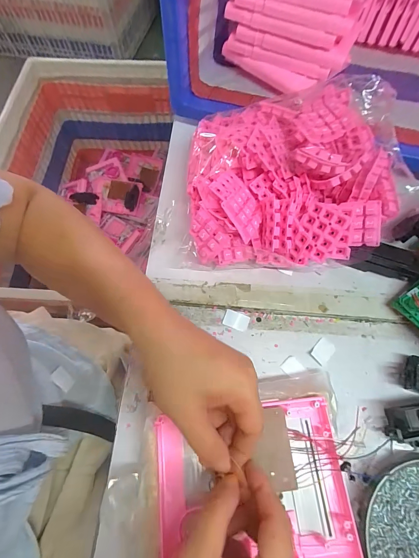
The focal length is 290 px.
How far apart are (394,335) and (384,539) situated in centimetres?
20.0

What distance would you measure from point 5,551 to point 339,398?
35.5 cm

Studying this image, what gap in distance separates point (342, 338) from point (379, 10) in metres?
0.56

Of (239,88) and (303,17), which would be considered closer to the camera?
(303,17)

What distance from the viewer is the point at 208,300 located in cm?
35.2

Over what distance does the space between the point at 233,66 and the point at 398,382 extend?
0.52 meters

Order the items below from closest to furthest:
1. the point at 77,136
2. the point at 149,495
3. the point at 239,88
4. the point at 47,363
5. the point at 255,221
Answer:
the point at 149,495
the point at 255,221
the point at 47,363
the point at 239,88
the point at 77,136

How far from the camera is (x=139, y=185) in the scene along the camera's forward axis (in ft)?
3.49

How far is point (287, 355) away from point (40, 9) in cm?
197.2

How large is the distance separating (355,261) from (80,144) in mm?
1271

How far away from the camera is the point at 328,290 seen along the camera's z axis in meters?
0.36

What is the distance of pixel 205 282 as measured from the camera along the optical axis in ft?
1.18

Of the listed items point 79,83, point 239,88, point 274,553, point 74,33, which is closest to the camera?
point 274,553

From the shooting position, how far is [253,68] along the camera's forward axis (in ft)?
1.49

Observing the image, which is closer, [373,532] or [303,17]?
[373,532]

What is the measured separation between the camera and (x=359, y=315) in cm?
34.8

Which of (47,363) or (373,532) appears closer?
(373,532)

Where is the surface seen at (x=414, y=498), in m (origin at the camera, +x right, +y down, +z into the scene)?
(0.196, 0.210, 0.275)

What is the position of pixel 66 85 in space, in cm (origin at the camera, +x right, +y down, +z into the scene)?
(-50.4, -68.1, 101.3)

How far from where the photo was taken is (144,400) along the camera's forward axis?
31.8 cm

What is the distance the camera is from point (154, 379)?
0.21 meters

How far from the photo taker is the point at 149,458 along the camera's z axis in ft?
0.87

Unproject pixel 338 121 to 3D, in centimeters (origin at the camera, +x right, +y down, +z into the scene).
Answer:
(14.3, -17.5, 31.9)
